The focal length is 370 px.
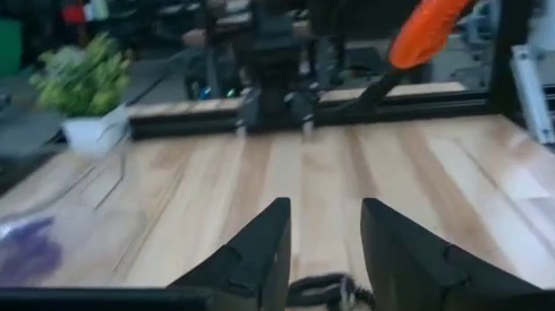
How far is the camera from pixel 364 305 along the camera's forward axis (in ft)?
0.934

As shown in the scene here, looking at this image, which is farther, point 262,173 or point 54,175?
point 54,175

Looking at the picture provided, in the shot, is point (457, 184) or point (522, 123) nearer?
point (457, 184)

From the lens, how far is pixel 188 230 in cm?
40.1

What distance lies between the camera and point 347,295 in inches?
11.22

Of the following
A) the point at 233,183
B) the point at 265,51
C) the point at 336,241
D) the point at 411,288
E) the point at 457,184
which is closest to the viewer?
the point at 411,288

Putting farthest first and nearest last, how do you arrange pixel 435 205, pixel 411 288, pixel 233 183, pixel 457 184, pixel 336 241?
pixel 233 183, pixel 457 184, pixel 435 205, pixel 336 241, pixel 411 288

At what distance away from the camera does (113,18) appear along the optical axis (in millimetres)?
3802

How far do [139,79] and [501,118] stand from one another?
4.003 meters

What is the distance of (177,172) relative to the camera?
52.4 centimetres

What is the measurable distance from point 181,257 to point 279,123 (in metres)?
0.301

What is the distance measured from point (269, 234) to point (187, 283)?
23 millimetres

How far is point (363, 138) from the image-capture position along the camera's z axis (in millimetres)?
559

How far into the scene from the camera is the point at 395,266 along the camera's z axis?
78mm

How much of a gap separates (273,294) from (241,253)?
0.011 m

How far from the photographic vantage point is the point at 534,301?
40mm

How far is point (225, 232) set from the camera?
0.390 meters

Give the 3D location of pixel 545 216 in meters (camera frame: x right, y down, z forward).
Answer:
(0.266, 0.061, 0.350)

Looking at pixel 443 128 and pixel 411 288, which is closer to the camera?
pixel 411 288

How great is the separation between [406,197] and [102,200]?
1.224ft

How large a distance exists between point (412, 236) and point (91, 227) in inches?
16.77

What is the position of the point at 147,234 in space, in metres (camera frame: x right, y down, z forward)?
(-0.139, 0.085, 0.401)

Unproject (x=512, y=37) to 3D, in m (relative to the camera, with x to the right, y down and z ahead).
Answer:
(0.352, -0.176, 0.528)
